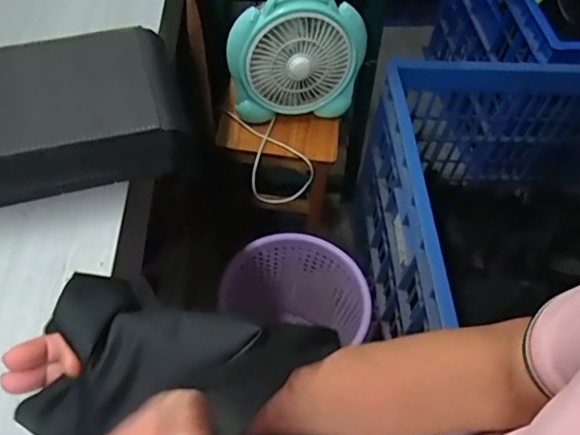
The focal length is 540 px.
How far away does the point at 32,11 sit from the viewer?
664 millimetres

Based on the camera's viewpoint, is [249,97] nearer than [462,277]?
Yes

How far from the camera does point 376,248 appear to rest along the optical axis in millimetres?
1173

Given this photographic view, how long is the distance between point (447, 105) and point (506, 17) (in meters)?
0.28

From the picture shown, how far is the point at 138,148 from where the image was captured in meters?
0.51

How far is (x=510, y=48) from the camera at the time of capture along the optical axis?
4.179 feet

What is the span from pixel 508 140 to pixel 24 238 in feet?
3.32

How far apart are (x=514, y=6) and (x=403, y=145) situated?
580mm

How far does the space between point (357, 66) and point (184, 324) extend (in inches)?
29.69

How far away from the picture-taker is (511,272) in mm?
1207

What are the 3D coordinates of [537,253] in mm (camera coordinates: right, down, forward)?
(557, 81, 1248)

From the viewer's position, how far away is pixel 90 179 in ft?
1.72

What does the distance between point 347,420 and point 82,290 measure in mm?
194

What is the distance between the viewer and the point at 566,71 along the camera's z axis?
1067 millimetres

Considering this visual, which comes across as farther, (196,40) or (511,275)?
(511,275)

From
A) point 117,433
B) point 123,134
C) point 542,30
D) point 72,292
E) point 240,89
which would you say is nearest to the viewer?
point 117,433

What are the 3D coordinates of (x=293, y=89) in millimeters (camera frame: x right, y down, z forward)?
(6, -228, 950)

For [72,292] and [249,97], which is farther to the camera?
[249,97]

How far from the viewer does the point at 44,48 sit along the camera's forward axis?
21.60 inches

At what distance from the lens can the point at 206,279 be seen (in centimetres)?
116.9

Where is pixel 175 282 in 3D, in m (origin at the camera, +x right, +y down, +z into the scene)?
(-0.243, 0.136, 1.134)

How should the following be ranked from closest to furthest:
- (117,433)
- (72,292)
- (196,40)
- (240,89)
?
(117,433), (72,292), (196,40), (240,89)

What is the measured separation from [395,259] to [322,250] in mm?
137
